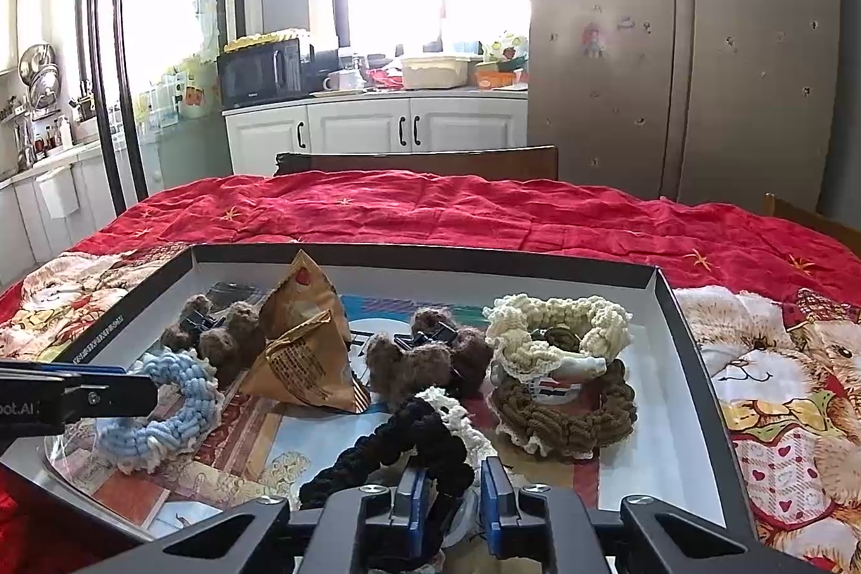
**Question:** In photo terms, if a rope tied to the dark brown scrunchie at (565, 433) is pulled rightwards, does the dark brown scrunchie at (565, 433) move away from the centre or toward the centre?
**Answer:** Away from the centre.

**Question:** Which side, right or left, should the arm veer to avoid clipping the cream knitted scrunchie at (597, 321)?
**Answer:** Left.

